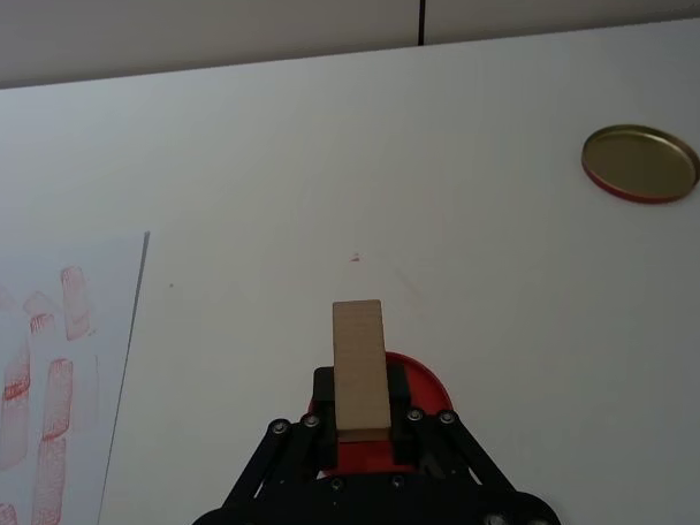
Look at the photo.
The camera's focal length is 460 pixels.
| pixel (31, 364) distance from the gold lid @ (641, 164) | 36 cm |
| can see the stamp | Yes |
